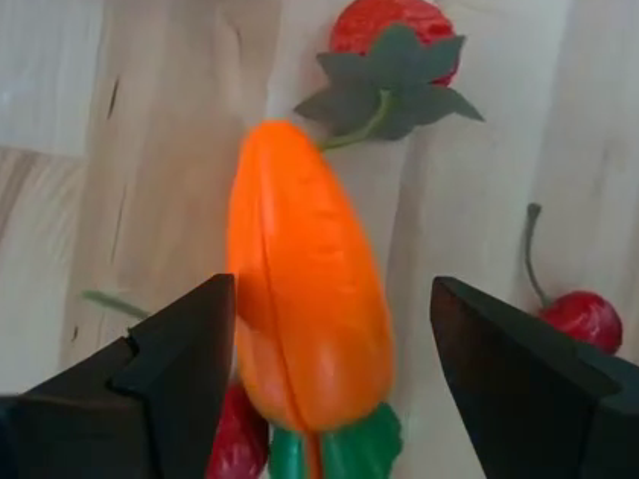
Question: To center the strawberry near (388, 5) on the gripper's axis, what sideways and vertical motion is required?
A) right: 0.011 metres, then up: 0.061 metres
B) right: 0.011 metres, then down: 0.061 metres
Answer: A) right: 0.011 metres, then up: 0.061 metres

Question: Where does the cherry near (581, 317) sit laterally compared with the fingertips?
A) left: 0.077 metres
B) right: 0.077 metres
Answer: B) right: 0.077 metres

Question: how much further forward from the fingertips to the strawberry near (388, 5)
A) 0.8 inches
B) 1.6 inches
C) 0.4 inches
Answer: A) 0.8 inches

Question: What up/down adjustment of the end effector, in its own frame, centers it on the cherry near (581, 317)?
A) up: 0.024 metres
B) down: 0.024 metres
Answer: B) down: 0.024 metres

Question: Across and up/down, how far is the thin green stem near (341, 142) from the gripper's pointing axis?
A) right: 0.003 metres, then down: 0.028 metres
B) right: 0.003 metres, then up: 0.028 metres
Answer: B) right: 0.003 metres, then up: 0.028 metres

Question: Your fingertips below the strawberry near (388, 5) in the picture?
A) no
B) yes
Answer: B) yes

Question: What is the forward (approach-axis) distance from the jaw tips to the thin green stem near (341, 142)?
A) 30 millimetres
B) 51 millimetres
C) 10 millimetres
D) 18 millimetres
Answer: A) 30 millimetres

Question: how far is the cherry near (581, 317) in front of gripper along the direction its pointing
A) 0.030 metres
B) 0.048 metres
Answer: A) 0.030 metres

